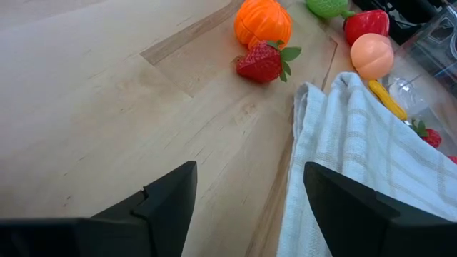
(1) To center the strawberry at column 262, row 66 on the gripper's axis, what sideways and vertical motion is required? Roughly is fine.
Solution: right by 14 mm, up by 41 mm
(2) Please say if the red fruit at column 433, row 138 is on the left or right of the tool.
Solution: right
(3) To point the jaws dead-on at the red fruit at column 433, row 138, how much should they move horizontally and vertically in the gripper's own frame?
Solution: right by 219 mm, down by 41 mm
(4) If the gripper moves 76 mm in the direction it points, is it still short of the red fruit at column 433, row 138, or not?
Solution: yes
